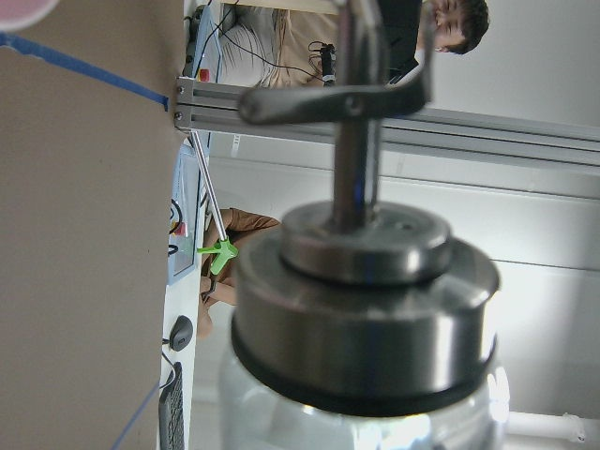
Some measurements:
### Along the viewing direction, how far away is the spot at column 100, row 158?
0.389 m

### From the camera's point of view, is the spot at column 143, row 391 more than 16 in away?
yes

